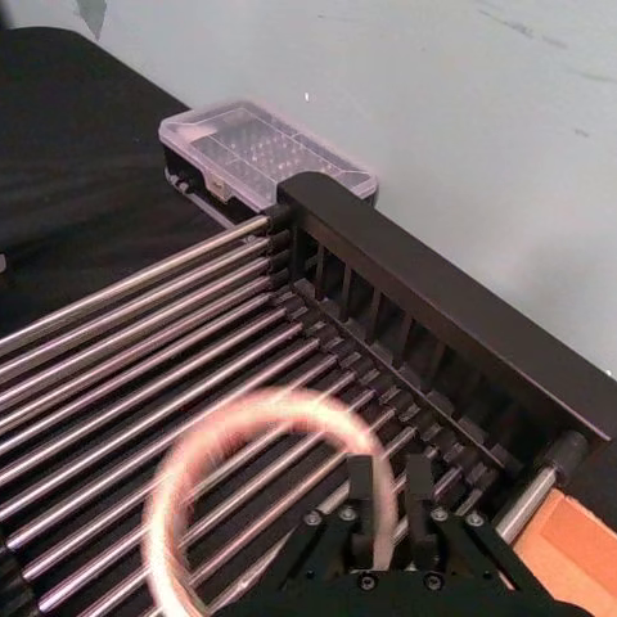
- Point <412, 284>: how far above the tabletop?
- around 0.089 m
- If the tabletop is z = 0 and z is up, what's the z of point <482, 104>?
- around 0.133 m
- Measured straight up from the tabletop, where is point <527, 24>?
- around 0.180 m
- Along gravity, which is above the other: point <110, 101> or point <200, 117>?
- point <200, 117>
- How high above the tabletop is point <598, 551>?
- around 0.023 m
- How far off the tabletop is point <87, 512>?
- around 0.000 m
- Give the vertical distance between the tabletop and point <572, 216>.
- around 0.098 m
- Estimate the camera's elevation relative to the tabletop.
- around 0.256 m
